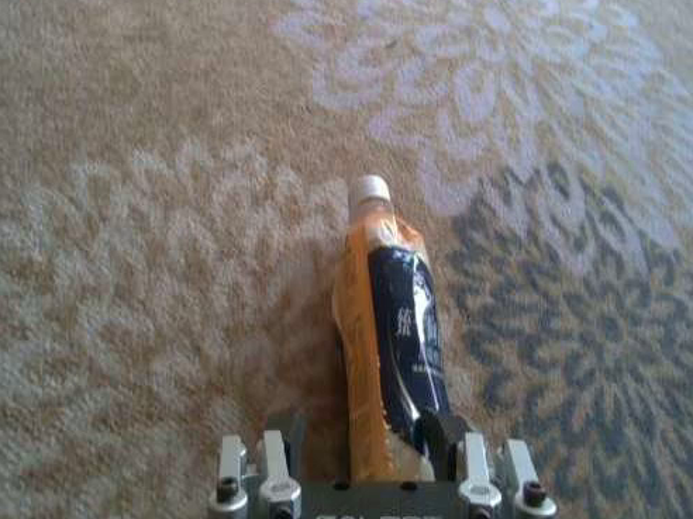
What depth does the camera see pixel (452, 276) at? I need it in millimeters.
Around 343 millimeters.

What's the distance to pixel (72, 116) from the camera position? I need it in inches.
About 12.5 inches from the camera.

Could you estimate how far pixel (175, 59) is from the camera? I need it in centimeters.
37.2 centimeters, roughly.

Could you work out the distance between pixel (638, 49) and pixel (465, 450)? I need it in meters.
roughly 0.648 meters

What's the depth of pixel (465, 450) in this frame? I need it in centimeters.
15.7 centimeters, roughly.

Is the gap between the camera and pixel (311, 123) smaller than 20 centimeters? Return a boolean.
false

